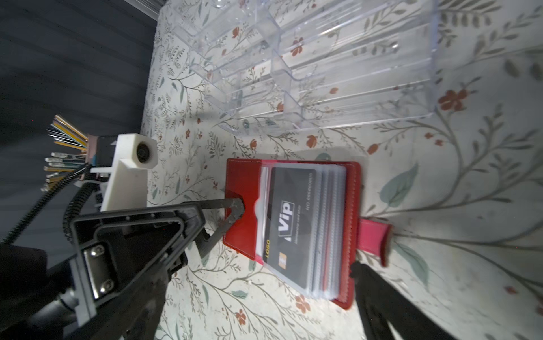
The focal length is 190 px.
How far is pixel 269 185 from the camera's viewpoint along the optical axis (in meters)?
0.183

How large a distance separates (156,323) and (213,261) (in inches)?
7.37

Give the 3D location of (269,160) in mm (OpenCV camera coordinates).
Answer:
(7, -7, 195)

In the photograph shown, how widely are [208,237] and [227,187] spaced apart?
0.059 meters

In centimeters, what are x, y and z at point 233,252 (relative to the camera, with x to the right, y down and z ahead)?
(-3.7, 9.8, 23.5)

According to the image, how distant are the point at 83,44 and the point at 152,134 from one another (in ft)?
0.909

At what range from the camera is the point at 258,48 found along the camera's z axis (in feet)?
0.802

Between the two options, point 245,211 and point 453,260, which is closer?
point 453,260

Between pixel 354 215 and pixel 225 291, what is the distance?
0.186 m

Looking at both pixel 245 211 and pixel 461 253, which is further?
pixel 245 211

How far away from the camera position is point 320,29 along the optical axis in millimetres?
187

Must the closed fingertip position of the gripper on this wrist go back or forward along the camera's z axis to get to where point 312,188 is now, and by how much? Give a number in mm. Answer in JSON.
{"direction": "forward", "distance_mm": 56}

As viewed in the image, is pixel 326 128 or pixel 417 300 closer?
pixel 417 300

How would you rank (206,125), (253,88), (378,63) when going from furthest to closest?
(206,125) → (253,88) → (378,63)

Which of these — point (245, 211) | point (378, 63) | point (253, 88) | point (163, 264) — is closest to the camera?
point (163, 264)

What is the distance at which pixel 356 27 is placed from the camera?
0.163 m

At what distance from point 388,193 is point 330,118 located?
2.90 inches

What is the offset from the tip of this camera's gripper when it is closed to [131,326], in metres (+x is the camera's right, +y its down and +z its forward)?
(-0.046, 0.000, -0.030)

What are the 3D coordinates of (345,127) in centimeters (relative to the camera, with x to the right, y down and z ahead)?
(7.0, -3.1, 16.1)

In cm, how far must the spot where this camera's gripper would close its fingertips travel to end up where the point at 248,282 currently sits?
13.9

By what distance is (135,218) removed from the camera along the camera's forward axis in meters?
0.126

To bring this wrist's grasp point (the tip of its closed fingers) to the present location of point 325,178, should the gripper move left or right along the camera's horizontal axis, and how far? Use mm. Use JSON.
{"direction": "right", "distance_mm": 47}

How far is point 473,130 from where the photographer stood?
0.112 metres

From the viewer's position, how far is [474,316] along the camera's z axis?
104mm

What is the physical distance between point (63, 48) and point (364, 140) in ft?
2.245

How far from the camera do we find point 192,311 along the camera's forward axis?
0.913ft

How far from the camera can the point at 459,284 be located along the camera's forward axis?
0.109 metres
